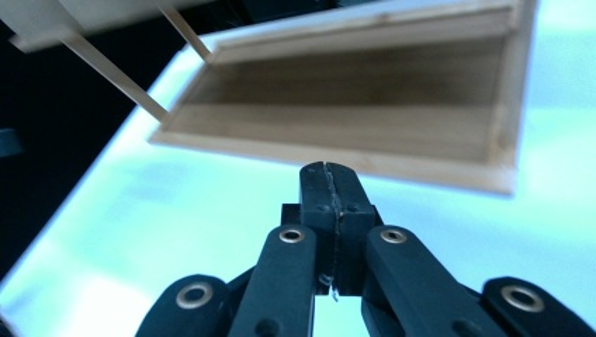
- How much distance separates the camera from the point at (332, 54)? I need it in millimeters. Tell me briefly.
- The point at (332, 54) sits 385 millimeters from the camera.
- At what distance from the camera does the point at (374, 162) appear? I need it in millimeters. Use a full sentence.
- The camera sees the point at (374, 162) at a depth of 271 millimeters.
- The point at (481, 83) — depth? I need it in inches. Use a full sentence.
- The point at (481, 83) appears at a camera distance of 11 inches.
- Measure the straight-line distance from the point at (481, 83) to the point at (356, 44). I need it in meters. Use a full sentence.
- In the real scene, the point at (481, 83) and the point at (356, 44) are separated by 0.16 meters, point to point.
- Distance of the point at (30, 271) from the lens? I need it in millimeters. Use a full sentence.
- The estimated depth of the point at (30, 271) from the camera is 424 millimeters.
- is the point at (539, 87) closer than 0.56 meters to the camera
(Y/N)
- Y
